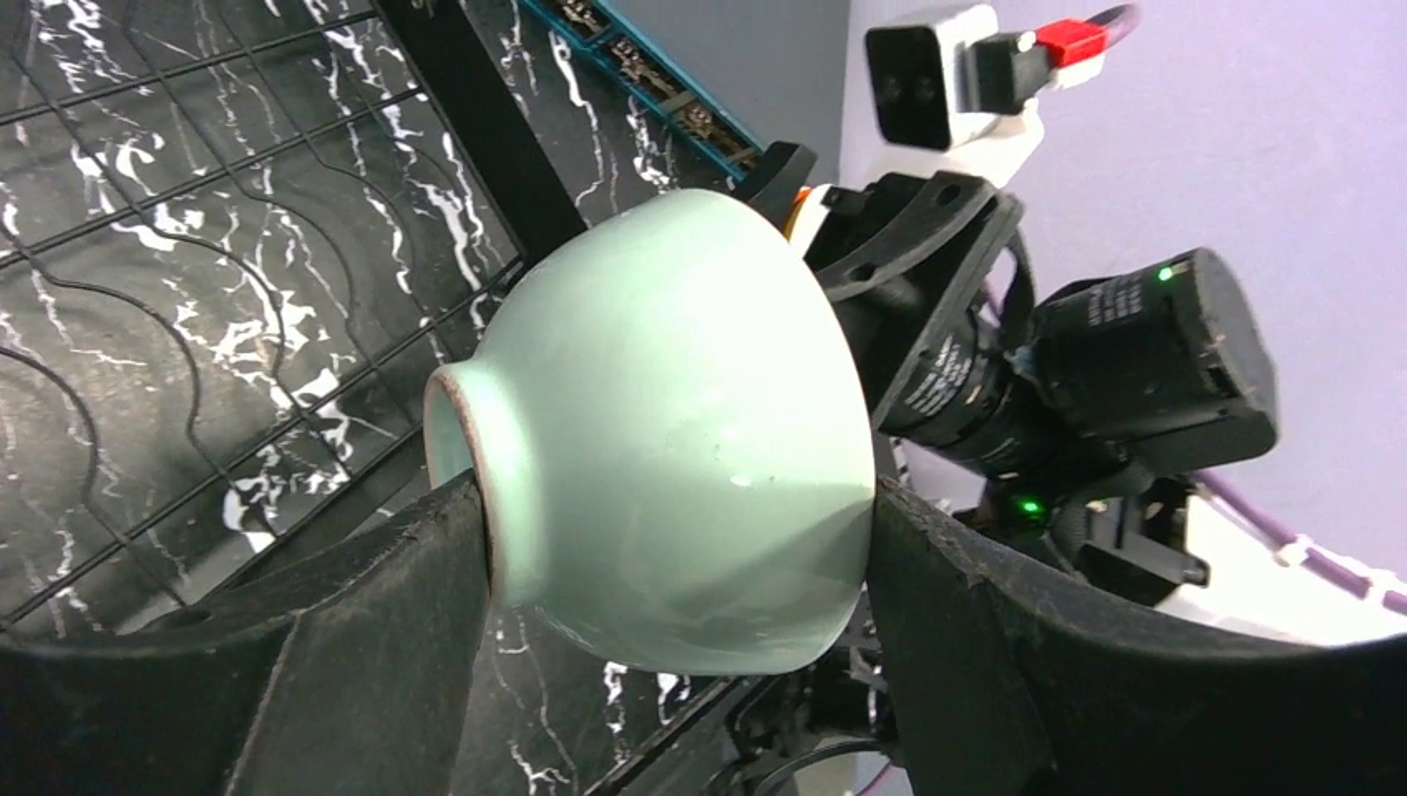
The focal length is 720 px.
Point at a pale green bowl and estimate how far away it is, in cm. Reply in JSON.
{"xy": [652, 415], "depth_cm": 12.5}
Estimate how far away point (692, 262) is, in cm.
13.3
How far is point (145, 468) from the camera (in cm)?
25.8
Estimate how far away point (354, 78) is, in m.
0.34
